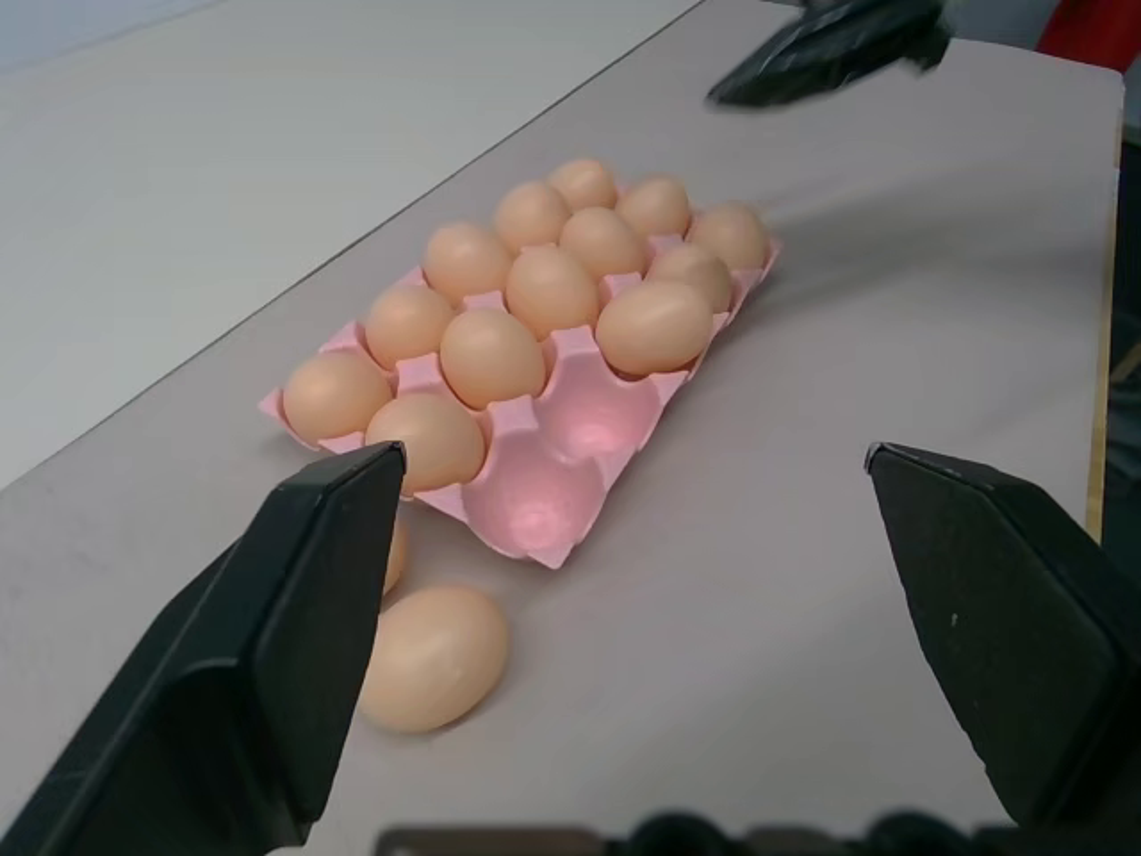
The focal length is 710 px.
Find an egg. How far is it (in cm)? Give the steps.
Position in the image: (441, 650)
Edge pixels: (418, 734), (458, 587)
Size in the image = sqrt((458 - 418)**2 + (734 - 587)**2) = 152 px
Real size ~ 4.3 cm
Distance from the camera = focal length * real size / size in the image = 710 * 4.3 / 152 = 20.1 cm
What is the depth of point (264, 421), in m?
0.299
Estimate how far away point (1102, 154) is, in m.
0.478
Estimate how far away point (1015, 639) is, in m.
0.071
